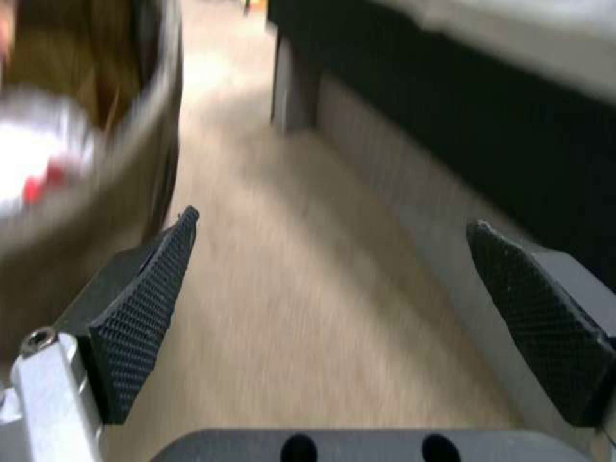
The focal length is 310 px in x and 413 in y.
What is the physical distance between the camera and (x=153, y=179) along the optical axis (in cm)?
21.1

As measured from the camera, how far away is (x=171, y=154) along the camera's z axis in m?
0.223

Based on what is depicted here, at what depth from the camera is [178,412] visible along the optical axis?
1.044 ft

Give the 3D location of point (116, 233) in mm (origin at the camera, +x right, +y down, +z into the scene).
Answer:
(-124, 1, 200)

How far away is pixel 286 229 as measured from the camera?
51.8 cm

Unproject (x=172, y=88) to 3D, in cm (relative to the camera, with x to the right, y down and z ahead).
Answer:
(-9.1, -7.2, 20.8)

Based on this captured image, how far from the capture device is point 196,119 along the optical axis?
0.656m

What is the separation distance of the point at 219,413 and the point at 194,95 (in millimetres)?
567

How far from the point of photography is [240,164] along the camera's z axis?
0.587 metres

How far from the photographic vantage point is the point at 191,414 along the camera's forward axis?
318mm

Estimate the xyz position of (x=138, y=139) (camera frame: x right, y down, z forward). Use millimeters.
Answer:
(-104, -42, 189)

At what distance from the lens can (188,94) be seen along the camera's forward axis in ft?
2.338

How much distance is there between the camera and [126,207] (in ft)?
0.653
